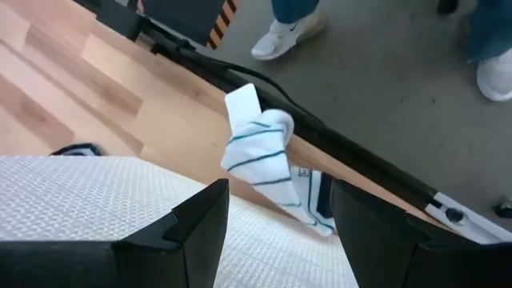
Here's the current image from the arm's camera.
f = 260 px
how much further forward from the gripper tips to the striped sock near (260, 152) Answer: The forward distance from the fingertips along the approach axis to the striped sock near (260, 152) is 0.073m.
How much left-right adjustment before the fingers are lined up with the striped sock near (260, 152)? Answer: The lateral move that lines the hand up with the striped sock near (260, 152) is 0.009m left.
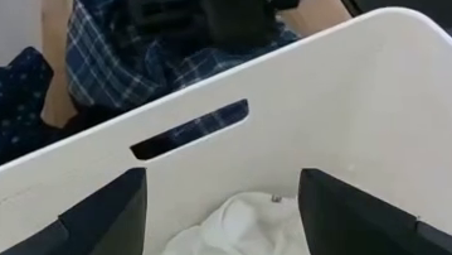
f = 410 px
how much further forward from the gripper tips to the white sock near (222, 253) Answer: The forward distance from the fingertips along the approach axis to the white sock near (222, 253) is 0.186m.
